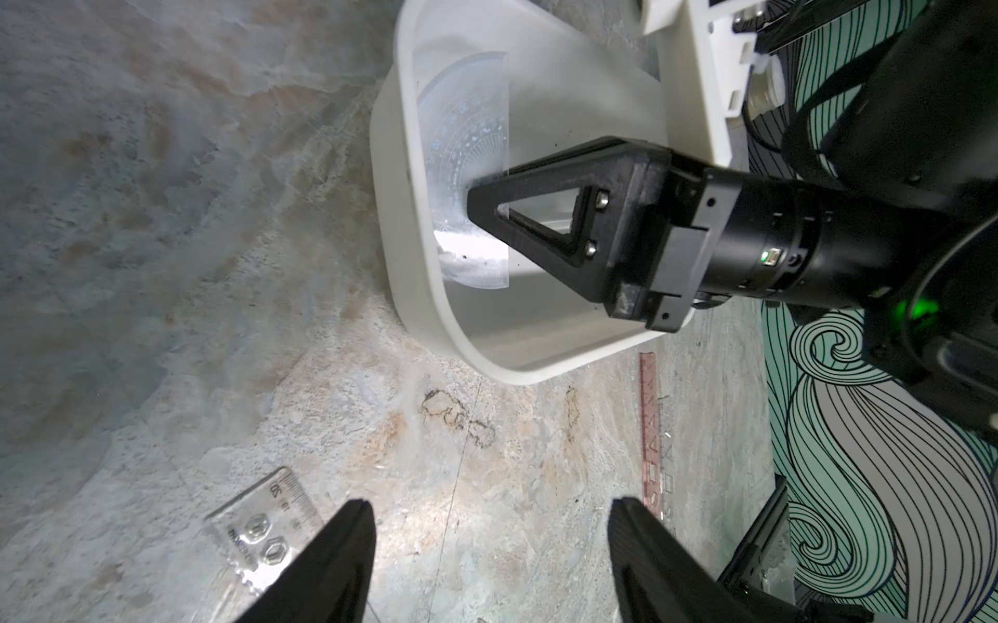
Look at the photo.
<question>The gripper must shift which way to line up with the reddish straight ruler, left or right?
[A] right
[B] left</question>
<answer>A</answer>
<question>In the approach direction, what's the distance between the fingertips and the reddish straight ruler?
[A] 16.4 inches
[B] 8.9 inches</question>
<answer>B</answer>
